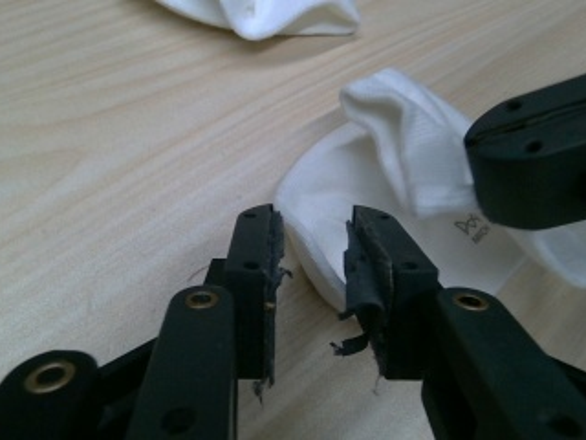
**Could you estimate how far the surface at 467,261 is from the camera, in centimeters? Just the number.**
12.6

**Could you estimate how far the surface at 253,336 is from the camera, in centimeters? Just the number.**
6.8

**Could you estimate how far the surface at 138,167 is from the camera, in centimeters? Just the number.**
13.4

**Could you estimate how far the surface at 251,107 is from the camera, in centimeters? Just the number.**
15.7

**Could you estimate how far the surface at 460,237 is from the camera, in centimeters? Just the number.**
12.9

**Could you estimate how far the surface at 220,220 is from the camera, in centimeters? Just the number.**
13.0

